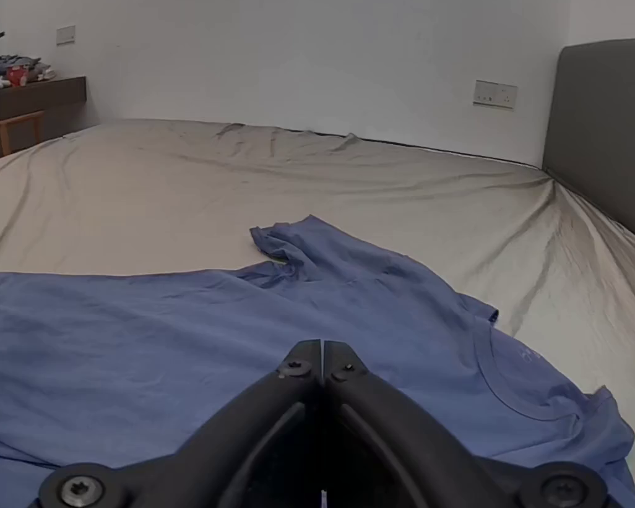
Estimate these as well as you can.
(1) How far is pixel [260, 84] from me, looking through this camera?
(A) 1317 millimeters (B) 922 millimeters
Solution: A
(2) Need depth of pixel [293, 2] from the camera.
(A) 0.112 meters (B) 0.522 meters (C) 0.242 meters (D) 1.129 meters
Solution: D
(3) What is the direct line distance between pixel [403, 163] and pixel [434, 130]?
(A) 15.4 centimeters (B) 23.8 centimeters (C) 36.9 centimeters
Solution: C
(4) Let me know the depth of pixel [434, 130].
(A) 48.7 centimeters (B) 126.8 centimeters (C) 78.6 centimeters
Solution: B
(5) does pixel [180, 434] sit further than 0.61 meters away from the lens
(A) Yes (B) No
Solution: B
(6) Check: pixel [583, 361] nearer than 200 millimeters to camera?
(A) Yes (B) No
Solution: B
